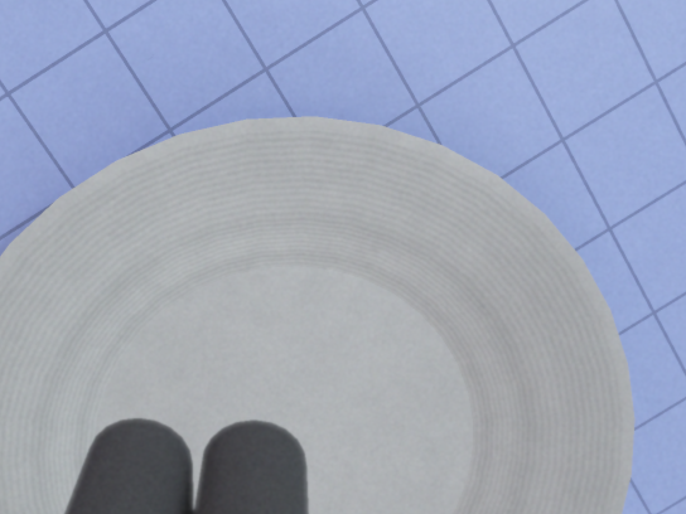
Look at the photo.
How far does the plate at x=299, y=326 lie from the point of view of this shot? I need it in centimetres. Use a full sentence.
The depth of the plate at x=299, y=326 is 22.7cm.
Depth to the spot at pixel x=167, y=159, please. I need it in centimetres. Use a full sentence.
Relative to the camera, the spot at pixel x=167, y=159 sits at a depth of 19.8cm.
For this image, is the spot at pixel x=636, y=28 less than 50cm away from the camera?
Yes.
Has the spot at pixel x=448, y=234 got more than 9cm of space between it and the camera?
Yes.
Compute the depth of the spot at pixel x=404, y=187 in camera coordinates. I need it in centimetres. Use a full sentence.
The z-distance from the camera to the spot at pixel x=404, y=187 is 21.2cm.
